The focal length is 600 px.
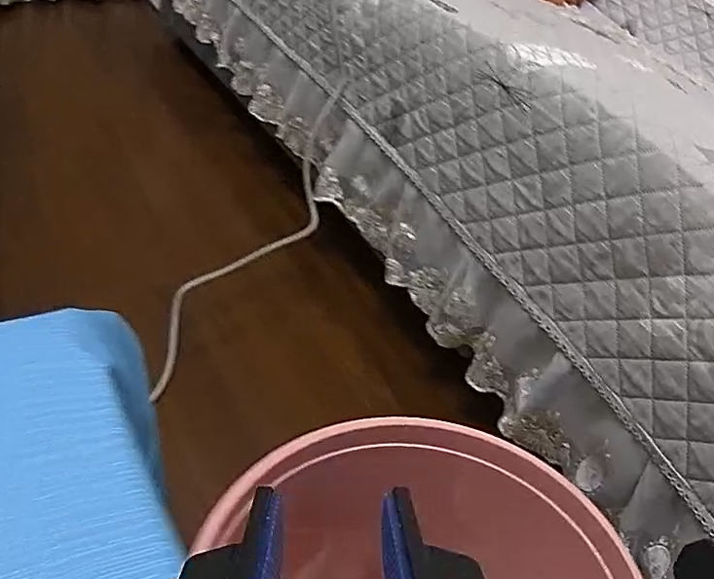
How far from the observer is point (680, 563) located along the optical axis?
14.8 centimetres

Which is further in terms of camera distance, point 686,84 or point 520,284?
point 686,84

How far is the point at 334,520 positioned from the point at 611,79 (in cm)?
53.4

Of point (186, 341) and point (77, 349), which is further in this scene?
point (186, 341)

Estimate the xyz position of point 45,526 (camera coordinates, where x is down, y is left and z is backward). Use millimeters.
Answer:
(89, 120, -195)

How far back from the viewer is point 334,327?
813 mm

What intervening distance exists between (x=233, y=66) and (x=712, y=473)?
41.53 inches

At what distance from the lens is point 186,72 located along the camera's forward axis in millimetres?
1391

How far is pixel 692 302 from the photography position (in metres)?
0.454

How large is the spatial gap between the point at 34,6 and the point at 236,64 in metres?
1.134

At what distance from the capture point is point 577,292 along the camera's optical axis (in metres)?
0.558

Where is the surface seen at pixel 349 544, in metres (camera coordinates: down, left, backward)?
(0.170, 0.004, -0.375)

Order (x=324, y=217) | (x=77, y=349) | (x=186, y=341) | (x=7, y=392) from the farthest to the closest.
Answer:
1. (x=324, y=217)
2. (x=186, y=341)
3. (x=77, y=349)
4. (x=7, y=392)

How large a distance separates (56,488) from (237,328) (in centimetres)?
55.5

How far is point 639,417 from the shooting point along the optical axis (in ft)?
1.668

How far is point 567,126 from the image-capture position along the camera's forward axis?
0.539 metres

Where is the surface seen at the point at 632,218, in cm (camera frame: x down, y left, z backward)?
(-6.8, -24.6, -49.5)

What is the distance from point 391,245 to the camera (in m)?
0.780

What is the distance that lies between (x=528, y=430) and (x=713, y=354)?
24.6 cm

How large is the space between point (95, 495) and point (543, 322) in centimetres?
48.8

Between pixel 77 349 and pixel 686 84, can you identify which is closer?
pixel 77 349

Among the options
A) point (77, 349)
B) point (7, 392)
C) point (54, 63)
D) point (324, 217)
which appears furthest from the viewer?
point (54, 63)

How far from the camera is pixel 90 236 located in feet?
2.716
